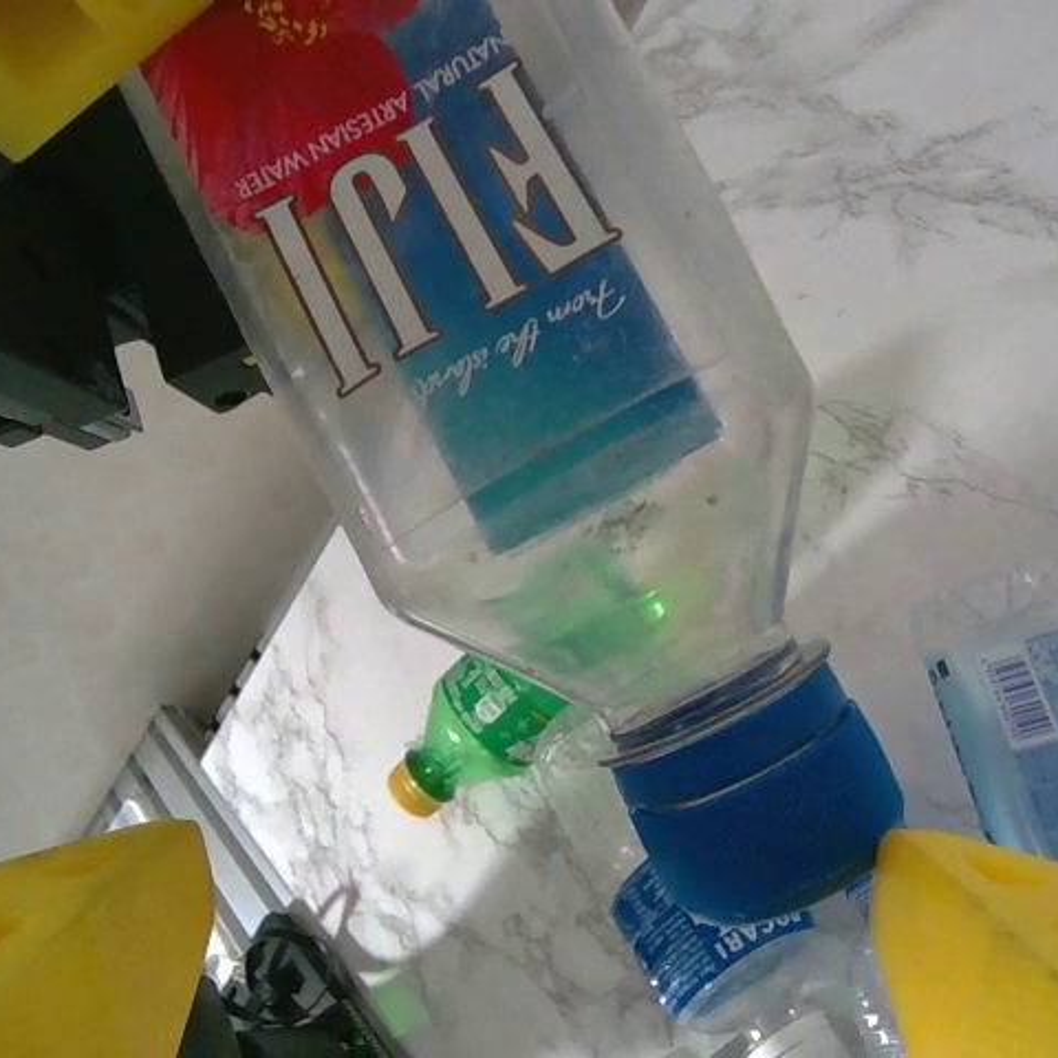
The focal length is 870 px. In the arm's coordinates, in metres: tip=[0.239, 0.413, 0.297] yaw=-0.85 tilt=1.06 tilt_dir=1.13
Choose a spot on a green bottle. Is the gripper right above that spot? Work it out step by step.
Green bottle: pixel (490, 715)
Where the gripper would land: (1015, 962)
Error right in the image: about -0.183 m
Error up in the image: about 0.102 m
Image right, in the arm's axes = (cos(yaw), sin(yaw)) = (cos(-0.85), sin(-0.85)) = (0.660, -0.751)
Image up, in the arm's axes = (-sin(yaw), cos(yaw)) = (0.751, 0.660)
Move = error right * image right + error up * image up = -0.183 * (0.660, -0.751) + 0.102 * (0.751, 0.660) = (-0.044, 0.205) m
New position = tip + move = (0.239, 0.413) + (-0.044, 0.205) = (0.195, 0.618) m
Distance to move = sqrt((-0.044)^2 + 0.205^2) = 0.210 m
Lined up (within 0.02 m)? 0.210 >= 0.02, so no
